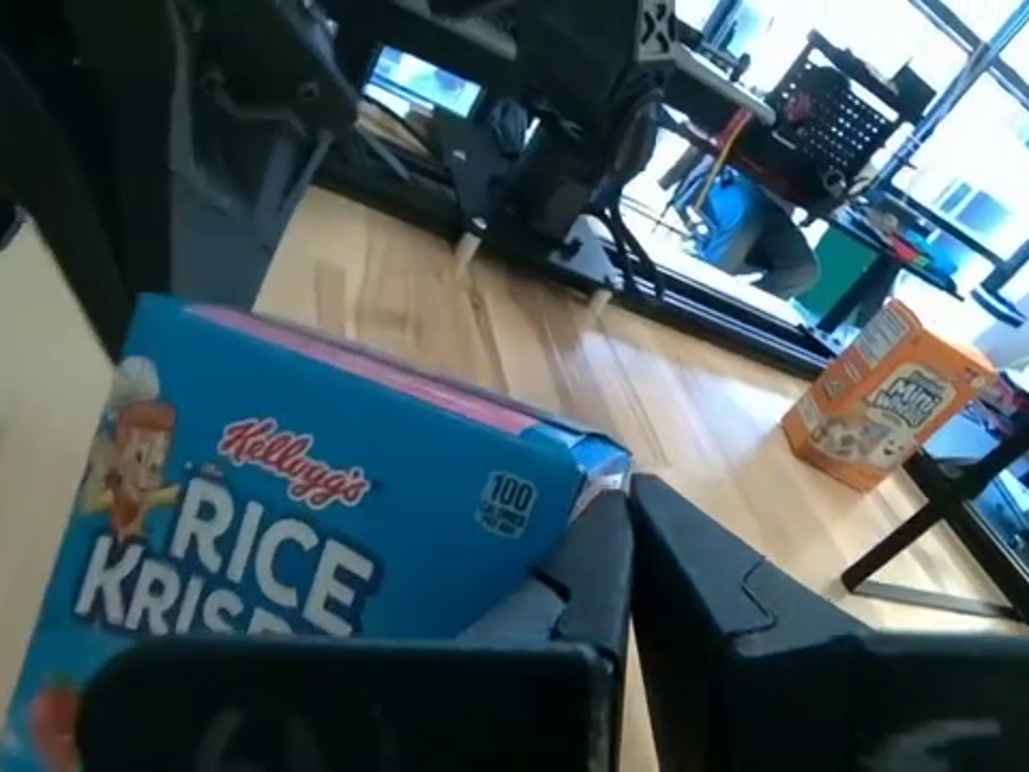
### How wide is the orange box at x=901, y=382, so I know how far to open the claw?
A) 0.027 m
B) 0.137 m
C) 0.047 m
D) 0.080 m
D

### How long is the orange box at x=901, y=382 at its longest point?
A) 0.120 m
B) 0.243 m
A

### What depth does the camera see the blue box at x=324, y=494 at?
A) 0.280 m
B) 0.472 m
C) 0.098 m
D) 0.166 m
C

